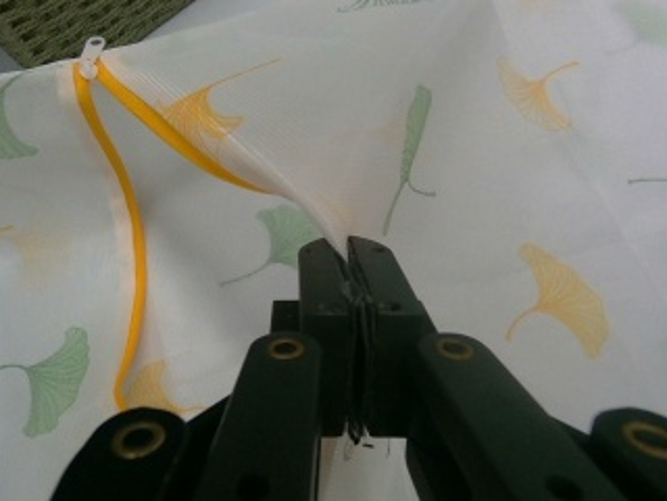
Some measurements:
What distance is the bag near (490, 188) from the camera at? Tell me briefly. About 26.2 cm.
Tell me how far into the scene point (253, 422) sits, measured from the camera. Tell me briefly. Roughly 5.6 cm.
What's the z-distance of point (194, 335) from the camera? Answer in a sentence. It's roughly 23.3 cm from the lens.
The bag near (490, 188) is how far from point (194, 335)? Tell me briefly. Around 18.2 cm, point to point.
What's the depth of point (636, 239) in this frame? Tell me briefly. 24.6 cm, roughly.
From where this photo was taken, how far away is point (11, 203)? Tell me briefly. About 24.8 cm.
